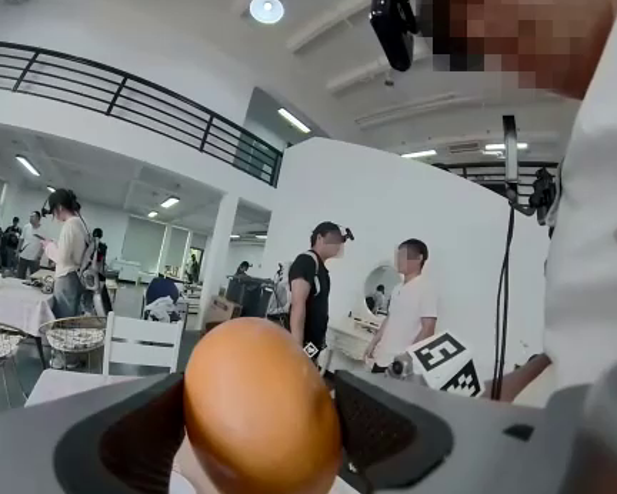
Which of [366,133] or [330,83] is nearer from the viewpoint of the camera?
[330,83]

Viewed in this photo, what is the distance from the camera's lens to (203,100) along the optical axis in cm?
318.4

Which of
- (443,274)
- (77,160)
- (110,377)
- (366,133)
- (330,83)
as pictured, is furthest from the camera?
(366,133)

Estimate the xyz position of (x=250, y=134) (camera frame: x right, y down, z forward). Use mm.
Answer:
(-1019, -2154, 3788)

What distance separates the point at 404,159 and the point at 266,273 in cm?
269.8

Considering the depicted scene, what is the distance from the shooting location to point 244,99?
12.419ft

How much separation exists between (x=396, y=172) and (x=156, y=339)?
2.98 metres

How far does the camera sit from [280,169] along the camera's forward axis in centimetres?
435.9

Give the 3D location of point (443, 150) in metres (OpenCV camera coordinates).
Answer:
(4.295, -3.035, 6.292)

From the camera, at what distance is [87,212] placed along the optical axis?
4399mm

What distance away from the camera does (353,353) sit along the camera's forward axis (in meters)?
2.16

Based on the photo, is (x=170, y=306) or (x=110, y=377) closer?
(x=110, y=377)

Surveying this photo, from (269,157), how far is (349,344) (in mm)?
3733

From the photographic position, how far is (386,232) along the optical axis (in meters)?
2.58

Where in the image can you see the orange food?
(262,416)

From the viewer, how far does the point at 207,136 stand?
3.22 metres

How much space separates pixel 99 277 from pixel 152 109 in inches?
107.89

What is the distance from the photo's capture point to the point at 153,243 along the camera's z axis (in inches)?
227.97
